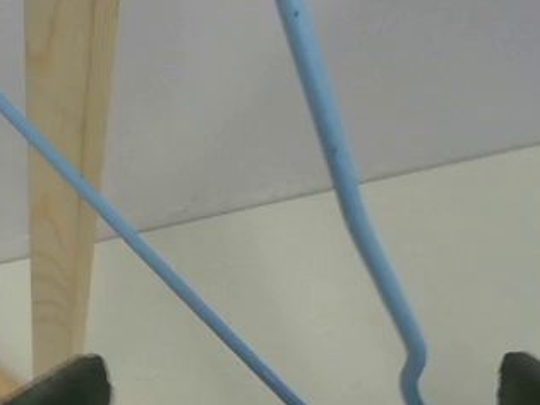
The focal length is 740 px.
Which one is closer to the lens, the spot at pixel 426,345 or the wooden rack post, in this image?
wooden rack post
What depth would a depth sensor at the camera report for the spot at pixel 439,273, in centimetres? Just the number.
62.9
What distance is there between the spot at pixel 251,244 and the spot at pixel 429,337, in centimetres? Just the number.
16.3
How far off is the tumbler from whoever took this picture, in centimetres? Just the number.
Tumbler not visible.
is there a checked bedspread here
No.
